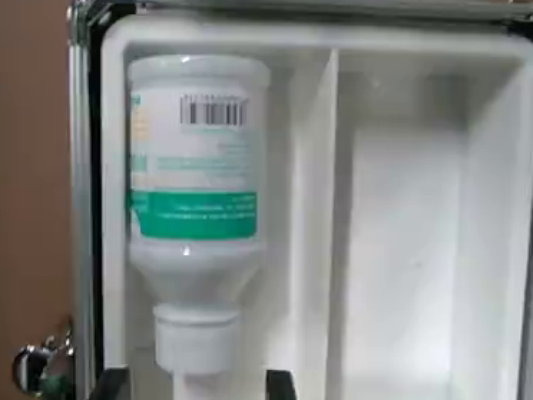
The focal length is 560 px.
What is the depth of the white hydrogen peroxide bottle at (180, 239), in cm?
17.5
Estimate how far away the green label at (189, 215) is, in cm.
16.9
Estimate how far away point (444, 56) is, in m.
0.181
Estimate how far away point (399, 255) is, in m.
0.218
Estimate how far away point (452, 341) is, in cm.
22.4
